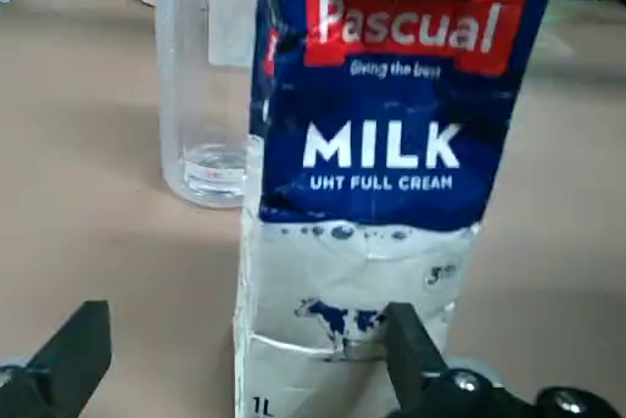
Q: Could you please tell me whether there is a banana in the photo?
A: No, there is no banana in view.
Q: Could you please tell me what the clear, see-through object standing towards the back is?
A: It is a clear container that looks like a bottle or jar.
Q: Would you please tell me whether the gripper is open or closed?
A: It is open.
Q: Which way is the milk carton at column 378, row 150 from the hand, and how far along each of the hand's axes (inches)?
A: To get to the milk carton at column 378, row 150: 1.4 in to the right, 2.2 in up and 1.1 in back.
